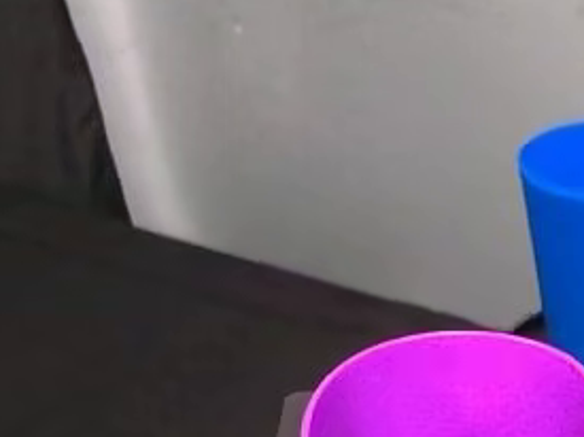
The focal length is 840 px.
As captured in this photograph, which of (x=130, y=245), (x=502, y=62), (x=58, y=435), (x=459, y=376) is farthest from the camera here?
(x=502, y=62)

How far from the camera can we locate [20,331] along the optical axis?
548 millimetres

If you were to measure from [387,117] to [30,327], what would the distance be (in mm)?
406

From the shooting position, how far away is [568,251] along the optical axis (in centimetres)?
24.6

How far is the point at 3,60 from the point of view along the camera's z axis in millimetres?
906

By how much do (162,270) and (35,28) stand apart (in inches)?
17.25

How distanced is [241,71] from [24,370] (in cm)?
48.4

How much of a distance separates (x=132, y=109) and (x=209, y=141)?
113 mm

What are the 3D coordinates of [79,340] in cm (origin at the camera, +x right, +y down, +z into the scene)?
(-12.6, 7.2, 53.1)

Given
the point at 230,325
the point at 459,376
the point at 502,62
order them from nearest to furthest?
the point at 459,376, the point at 230,325, the point at 502,62

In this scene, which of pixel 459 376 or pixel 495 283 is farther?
pixel 495 283

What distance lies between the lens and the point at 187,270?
58.5 centimetres

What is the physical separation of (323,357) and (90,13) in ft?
2.190

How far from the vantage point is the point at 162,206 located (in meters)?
1.105

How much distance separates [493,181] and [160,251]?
330 millimetres

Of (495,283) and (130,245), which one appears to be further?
(495,283)

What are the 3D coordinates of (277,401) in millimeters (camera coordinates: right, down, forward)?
(-6, 95, 451)

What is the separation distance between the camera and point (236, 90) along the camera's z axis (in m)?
0.933

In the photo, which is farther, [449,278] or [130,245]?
[449,278]

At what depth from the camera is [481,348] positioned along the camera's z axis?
0.156 metres

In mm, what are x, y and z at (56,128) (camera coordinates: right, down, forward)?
(-257, -101, 951)

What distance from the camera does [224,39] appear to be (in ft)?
2.989

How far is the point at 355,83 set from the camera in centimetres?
82.5
